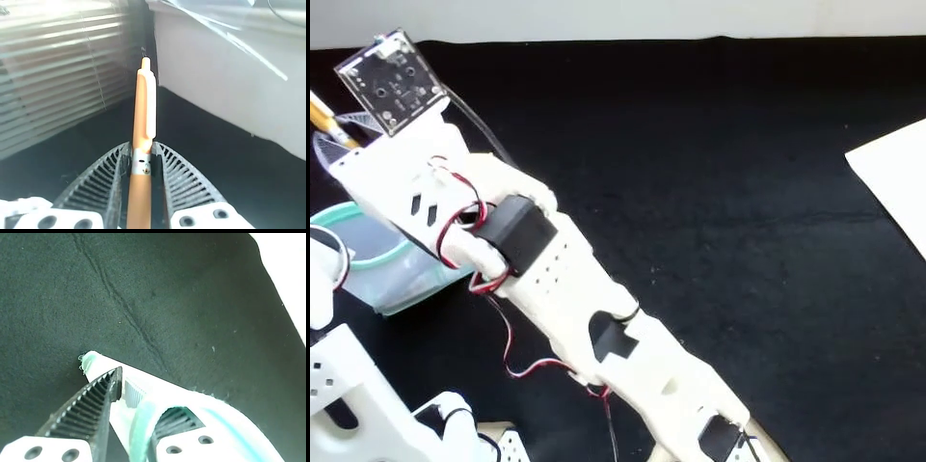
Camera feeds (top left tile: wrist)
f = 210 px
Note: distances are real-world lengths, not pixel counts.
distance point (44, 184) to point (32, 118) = 0.232 m
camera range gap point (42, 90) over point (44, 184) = 0.132 m
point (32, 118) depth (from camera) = 0.622 m
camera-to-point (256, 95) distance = 0.495 m
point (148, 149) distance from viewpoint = 0.139 m
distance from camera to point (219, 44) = 0.512 m
